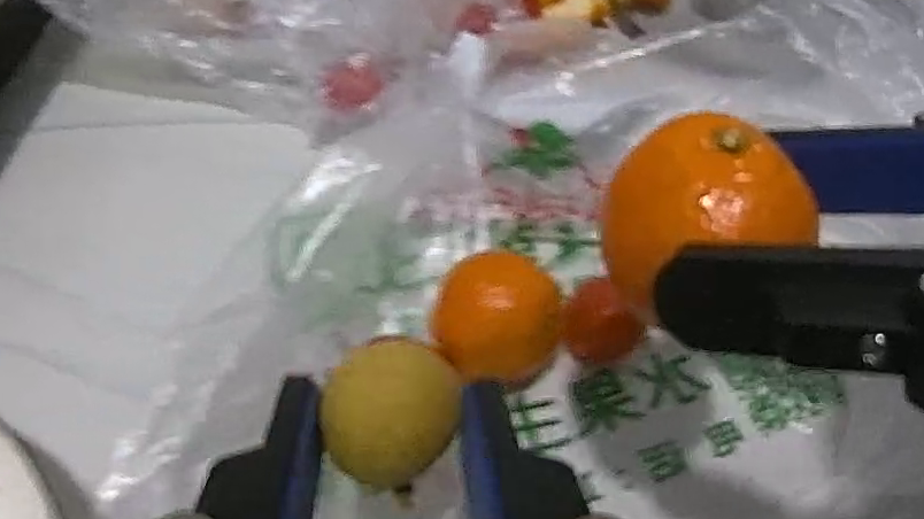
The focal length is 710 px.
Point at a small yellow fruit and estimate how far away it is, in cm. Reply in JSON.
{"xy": [390, 428], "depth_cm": 11.2}
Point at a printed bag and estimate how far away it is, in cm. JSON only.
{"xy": [632, 404], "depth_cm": 20.4}
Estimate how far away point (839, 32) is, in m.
0.230
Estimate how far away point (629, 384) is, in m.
0.211
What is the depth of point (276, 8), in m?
0.314
